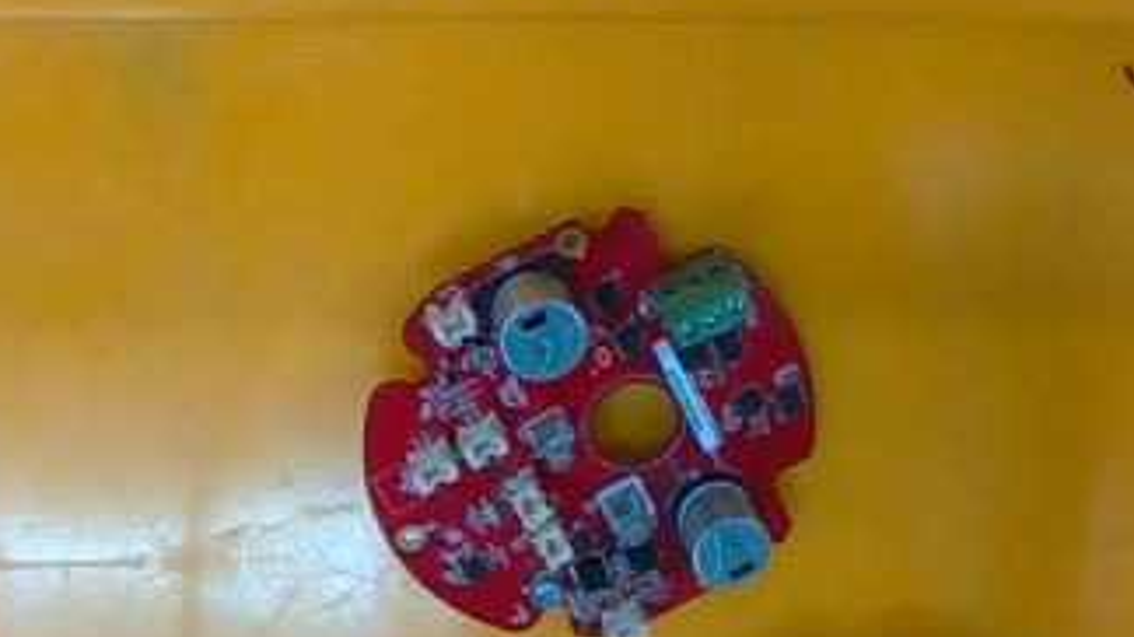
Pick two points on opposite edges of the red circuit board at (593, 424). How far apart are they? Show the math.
True size ≈ 9.0 cm
Edge pixels: (405, 558), (770, 300)
Size in the image = √((770 − 405)² + (558 − 300)²) = 447 px
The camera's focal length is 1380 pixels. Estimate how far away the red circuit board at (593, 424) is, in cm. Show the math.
Depth = focal length × true size ÷ size in the image = 1380 × 9.0 ÷ 447 = 27.8 cm
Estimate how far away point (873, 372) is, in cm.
28.8
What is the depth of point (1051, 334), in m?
0.29
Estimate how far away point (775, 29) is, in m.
0.26
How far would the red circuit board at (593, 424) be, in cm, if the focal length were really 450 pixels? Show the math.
Depth = focal length × true size ÷ size in the image = 450 × 9.0 ÷ 447 = 9.1 cm
